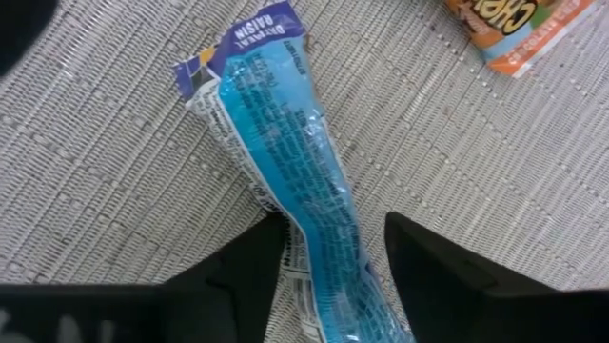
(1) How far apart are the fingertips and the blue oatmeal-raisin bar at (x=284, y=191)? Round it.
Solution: 0.03 meters
